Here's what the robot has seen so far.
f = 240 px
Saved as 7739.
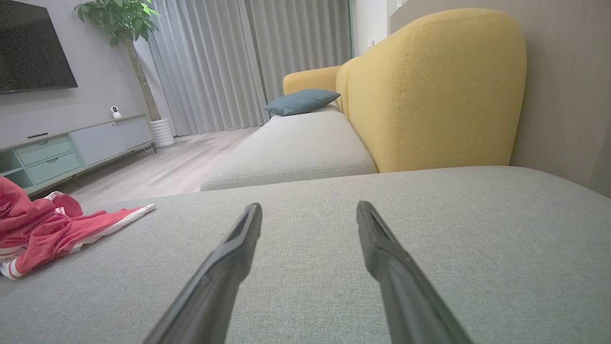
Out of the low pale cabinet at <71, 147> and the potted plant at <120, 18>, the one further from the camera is the potted plant.
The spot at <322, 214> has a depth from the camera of 35cm.
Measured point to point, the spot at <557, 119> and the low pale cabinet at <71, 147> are 297cm apart.
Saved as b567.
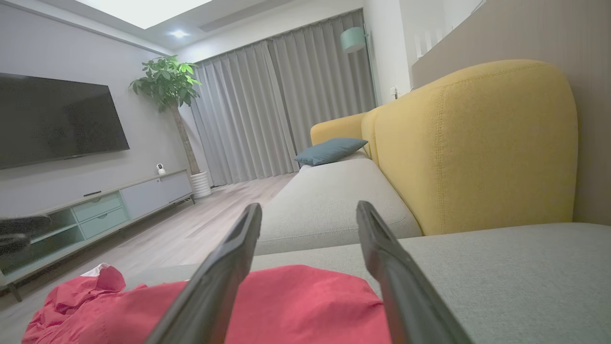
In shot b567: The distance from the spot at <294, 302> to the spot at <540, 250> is 38cm.
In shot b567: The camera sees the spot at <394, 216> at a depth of 66cm.
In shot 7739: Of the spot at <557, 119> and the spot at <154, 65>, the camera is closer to the spot at <557, 119>.
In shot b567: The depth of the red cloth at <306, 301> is 22cm.
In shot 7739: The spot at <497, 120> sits 53cm from the camera.
